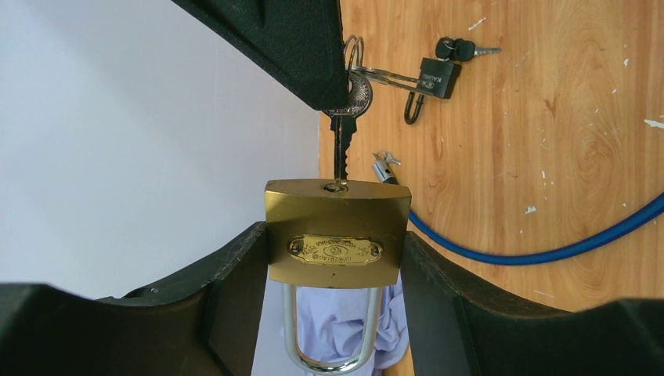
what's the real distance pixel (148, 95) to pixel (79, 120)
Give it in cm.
11.3 cm

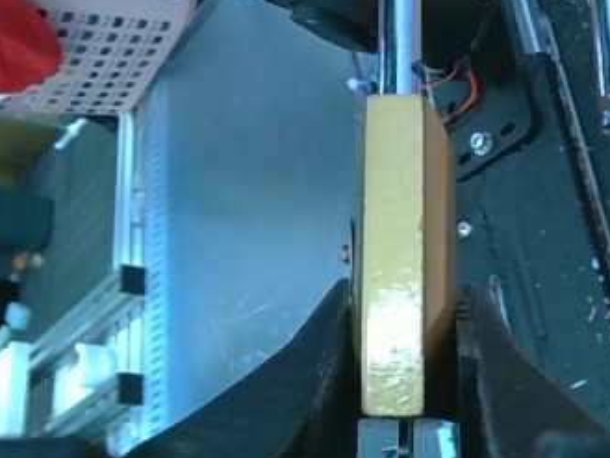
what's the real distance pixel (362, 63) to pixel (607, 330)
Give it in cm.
29.7 cm

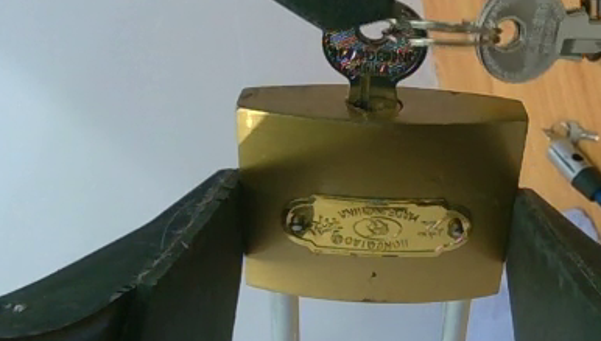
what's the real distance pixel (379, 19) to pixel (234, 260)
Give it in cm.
5.4 cm

